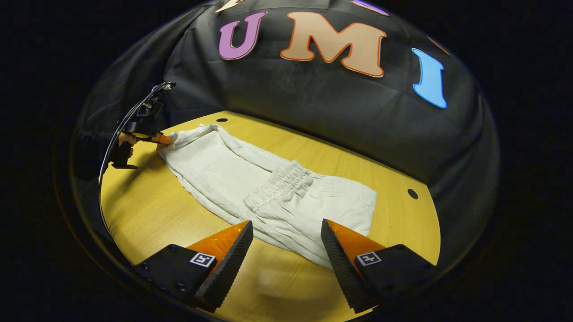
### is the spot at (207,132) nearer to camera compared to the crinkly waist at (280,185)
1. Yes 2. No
2. No

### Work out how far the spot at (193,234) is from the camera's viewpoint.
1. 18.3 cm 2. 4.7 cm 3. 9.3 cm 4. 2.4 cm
1. 18.3 cm

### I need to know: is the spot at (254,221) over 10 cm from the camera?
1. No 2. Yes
2. Yes

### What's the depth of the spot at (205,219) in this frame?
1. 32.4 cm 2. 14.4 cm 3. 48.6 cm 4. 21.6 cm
4. 21.6 cm

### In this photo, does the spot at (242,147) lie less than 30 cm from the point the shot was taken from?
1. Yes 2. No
2. No

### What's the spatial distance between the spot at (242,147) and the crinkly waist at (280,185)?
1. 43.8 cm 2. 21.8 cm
2. 21.8 cm

